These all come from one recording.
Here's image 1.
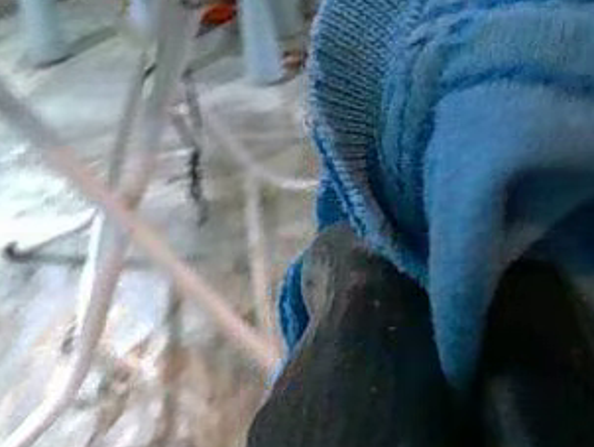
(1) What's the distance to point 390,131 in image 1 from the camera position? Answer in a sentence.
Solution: The camera is 6.9cm from point 390,131 in image 1.
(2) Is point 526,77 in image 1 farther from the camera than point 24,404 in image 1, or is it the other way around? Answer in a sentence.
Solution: Point 24,404 in image 1 is more distant.
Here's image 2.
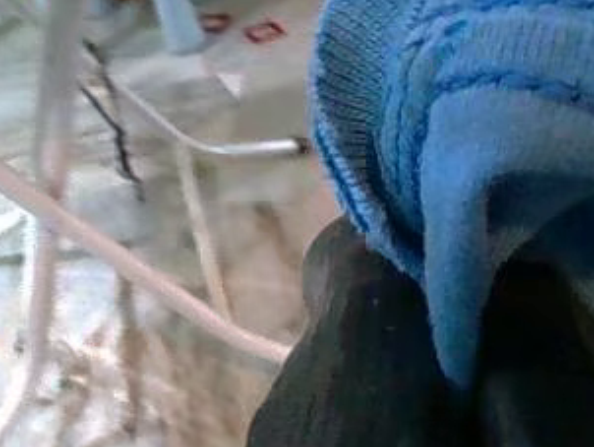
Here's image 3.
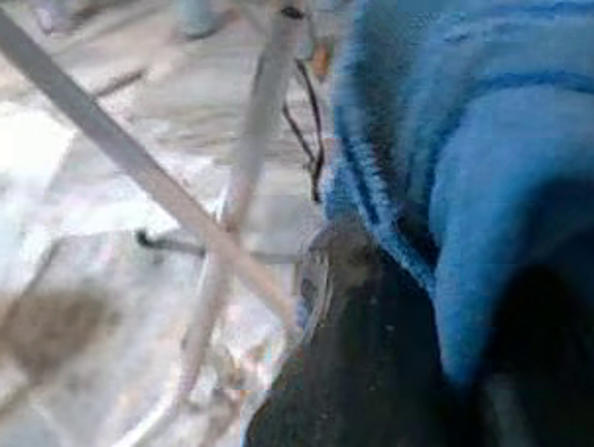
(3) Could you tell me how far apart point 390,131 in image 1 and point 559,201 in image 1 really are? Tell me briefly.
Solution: Estimated: 1.6cm.
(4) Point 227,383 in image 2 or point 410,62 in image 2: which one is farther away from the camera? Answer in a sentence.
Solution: My answer is point 227,383 in image 2.
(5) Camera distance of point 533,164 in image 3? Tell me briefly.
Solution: 6.0cm.
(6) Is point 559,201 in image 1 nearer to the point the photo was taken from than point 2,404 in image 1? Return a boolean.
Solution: True
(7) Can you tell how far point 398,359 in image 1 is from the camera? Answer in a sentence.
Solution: I'd say 6.1cm.
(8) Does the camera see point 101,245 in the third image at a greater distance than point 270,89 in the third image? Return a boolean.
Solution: True
